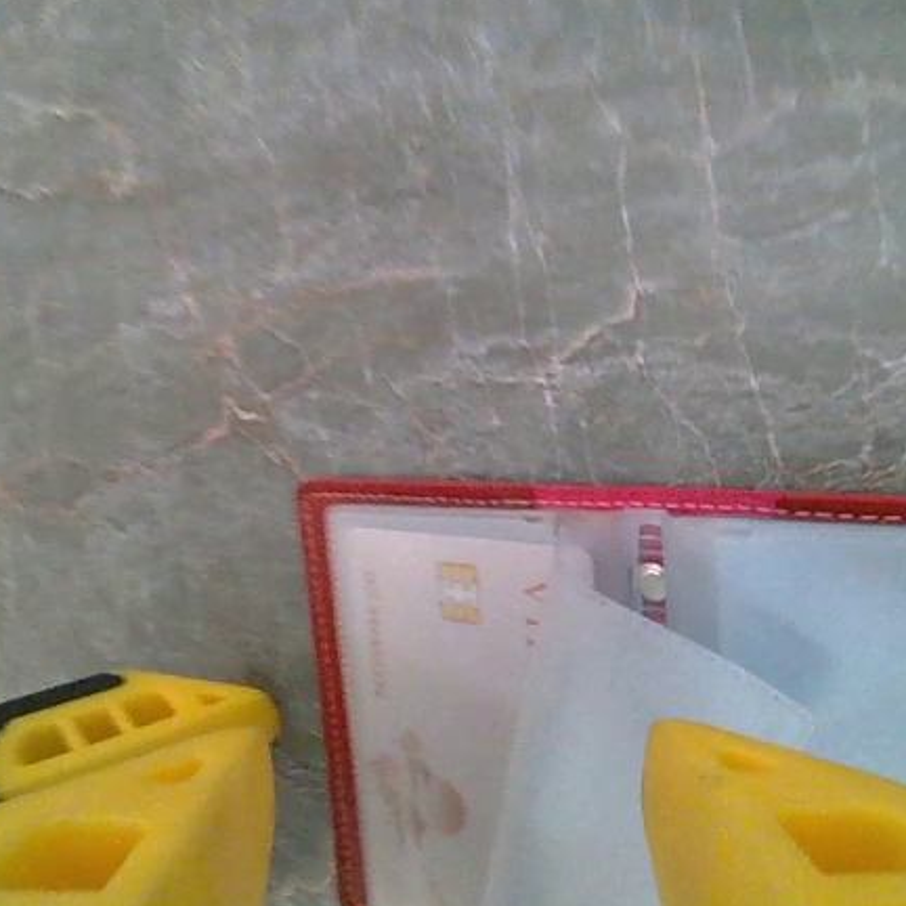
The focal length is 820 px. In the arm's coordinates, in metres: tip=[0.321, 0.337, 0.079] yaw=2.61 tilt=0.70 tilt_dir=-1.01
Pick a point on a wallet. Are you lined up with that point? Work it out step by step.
Wallet: pixel (510, 630)
Spot straight below the gripper: (638, 630)
Offset right in the picture ~ -0.026 m
Offset up in the picture ~ -0.007 m
Picture right, in the arm's axes = (cos(yaw), sin(yaw)) = (cos(2.61), sin(2.61)) = (-0.862, 0.507)
Picture up, in the arm's axes = (-sin(yaw), cos(yaw)) = (-0.507, -0.862)
Move = offset right * picture right + offset up * picture up = -0.026 * (-0.862, 0.507) + (-0.007) * (-0.507, -0.862) = (0.026, -0.007) m
New position = tip + move = (0.321, 0.337) + (0.026, -0.007) = (0.347, 0.330) m
Length of the move = sqrt(0.026**2 + (-0.007)**2) = 0.027 m
Lined up (within 0.02 m)? 0.027 >= 0.02, so no
